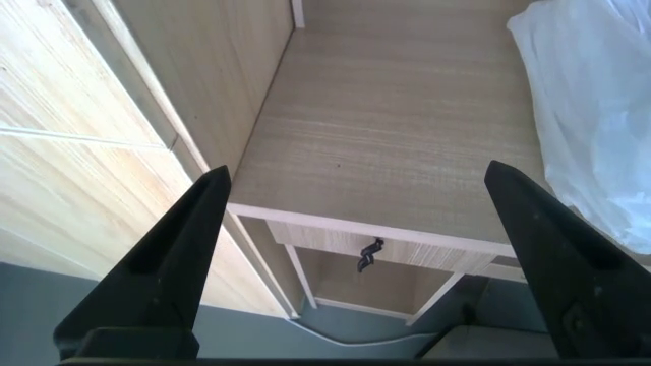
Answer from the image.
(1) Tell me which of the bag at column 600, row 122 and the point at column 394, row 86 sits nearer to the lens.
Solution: bag at column 600, row 122
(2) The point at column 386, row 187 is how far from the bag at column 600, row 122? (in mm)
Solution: 207
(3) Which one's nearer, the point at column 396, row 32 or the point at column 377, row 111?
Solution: point at column 377, row 111
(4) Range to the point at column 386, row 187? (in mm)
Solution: 381
